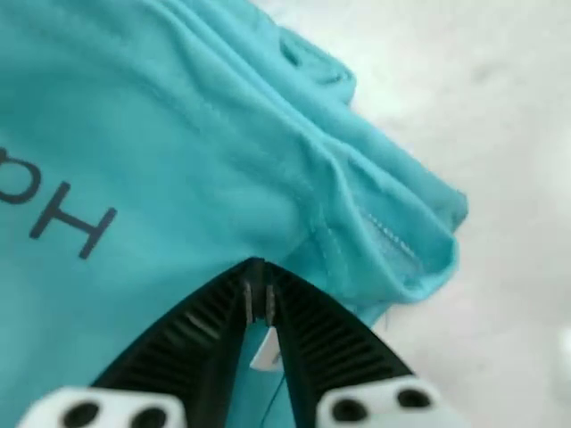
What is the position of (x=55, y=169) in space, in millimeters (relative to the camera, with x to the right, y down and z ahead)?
(-67, -13, 118)

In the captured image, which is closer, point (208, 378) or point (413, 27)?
point (208, 378)

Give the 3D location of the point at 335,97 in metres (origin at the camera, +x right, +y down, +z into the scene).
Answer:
(0.015, -0.035, 0.121)

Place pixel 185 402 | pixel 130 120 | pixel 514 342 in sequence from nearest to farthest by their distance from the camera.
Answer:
pixel 185 402 → pixel 130 120 → pixel 514 342

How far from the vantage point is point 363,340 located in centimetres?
9.2

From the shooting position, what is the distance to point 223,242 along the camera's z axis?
12.9cm

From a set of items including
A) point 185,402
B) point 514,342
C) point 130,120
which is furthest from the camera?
point 514,342

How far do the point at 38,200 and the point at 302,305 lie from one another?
8.3 cm

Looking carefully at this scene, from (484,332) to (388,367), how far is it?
0.261ft

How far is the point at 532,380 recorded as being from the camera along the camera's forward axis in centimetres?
14.9

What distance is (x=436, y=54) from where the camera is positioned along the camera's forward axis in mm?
124

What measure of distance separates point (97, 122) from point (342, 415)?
10.1 centimetres

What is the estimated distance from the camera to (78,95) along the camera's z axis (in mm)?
115

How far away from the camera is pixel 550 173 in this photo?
0.131 metres

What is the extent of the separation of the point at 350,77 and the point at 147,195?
0.072m

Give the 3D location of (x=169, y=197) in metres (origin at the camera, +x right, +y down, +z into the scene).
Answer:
(-0.036, -0.005, 0.126)

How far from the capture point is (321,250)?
12.7 centimetres

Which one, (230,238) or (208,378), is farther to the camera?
(230,238)

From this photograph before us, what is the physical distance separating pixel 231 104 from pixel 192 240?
4.4 centimetres

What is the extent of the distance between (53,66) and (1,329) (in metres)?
0.079

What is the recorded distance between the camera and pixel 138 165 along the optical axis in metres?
0.122

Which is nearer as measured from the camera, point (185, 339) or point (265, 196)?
point (185, 339)

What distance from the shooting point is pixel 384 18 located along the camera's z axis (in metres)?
0.122
